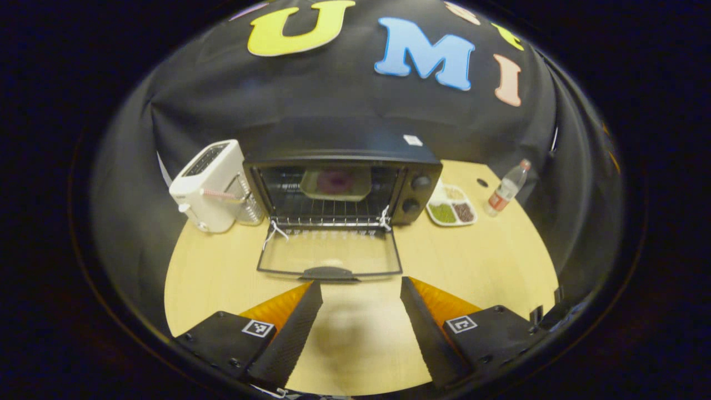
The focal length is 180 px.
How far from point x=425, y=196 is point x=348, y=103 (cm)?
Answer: 39.4 cm
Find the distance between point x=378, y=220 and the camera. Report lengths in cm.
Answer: 36.8 cm
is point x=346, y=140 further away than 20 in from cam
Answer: No
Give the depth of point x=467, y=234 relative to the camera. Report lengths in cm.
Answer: 38.7 cm
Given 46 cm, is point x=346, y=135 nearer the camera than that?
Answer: Yes
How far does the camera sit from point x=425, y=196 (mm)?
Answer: 322 mm
